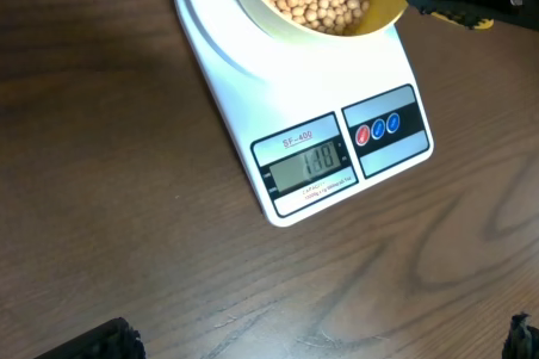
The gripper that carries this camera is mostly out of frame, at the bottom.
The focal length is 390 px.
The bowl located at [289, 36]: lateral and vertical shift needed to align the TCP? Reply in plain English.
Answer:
21 mm left and 64 mm up should do it.
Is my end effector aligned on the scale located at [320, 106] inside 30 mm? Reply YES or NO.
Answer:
YES.
